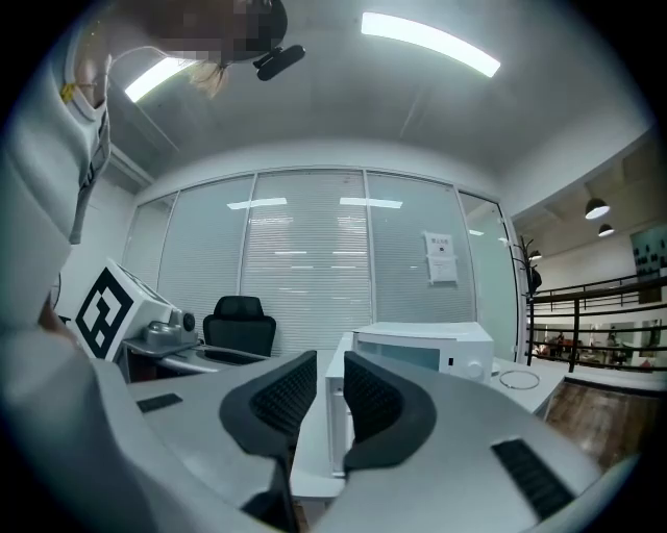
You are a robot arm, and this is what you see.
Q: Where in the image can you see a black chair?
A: x=239, y=322
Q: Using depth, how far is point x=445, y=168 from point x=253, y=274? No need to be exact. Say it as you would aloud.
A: Two thousand three hundred forty-seven millimetres
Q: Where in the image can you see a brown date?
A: Not in view
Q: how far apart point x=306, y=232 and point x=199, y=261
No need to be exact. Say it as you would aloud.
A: One thousand nine millimetres
